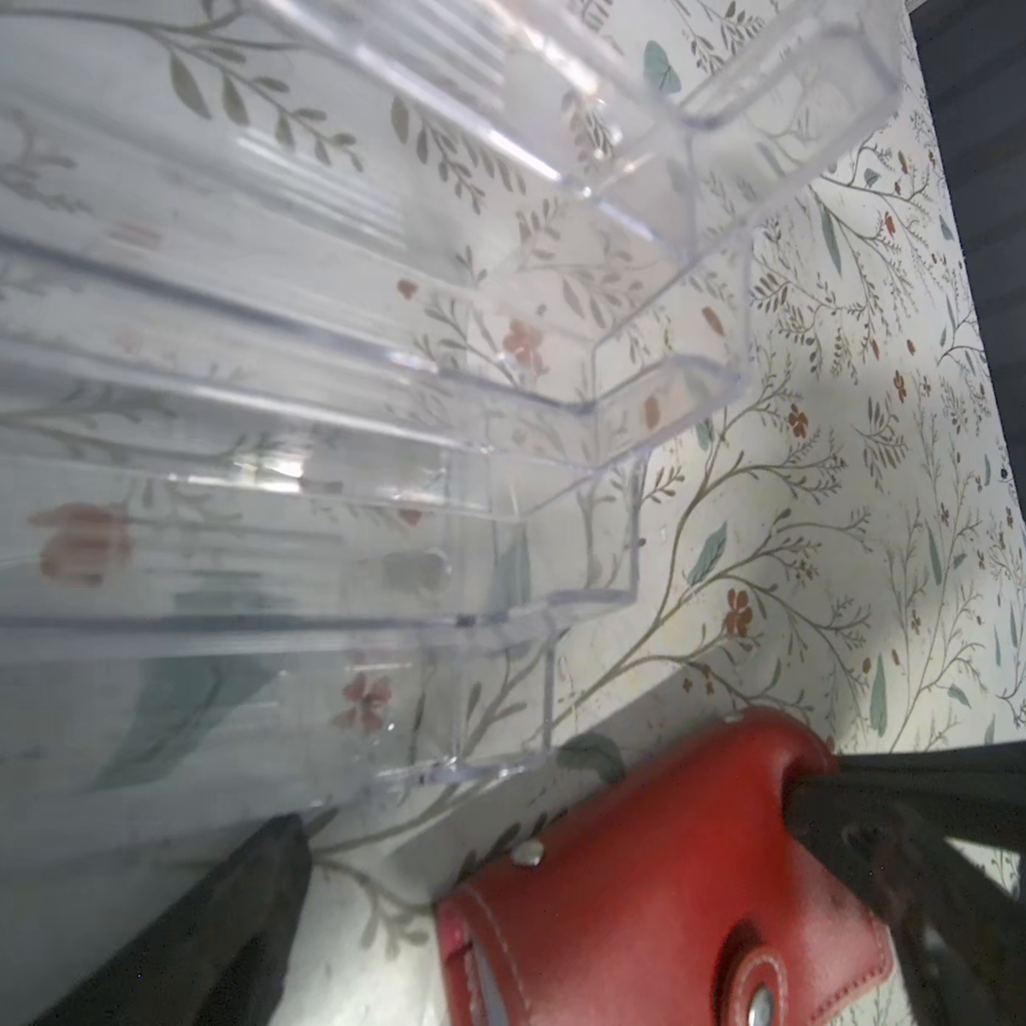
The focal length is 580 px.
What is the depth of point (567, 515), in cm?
15.0
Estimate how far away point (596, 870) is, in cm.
11.0
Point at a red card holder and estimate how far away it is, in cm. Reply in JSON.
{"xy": [675, 910], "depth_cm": 11.4}
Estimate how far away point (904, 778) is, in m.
0.135
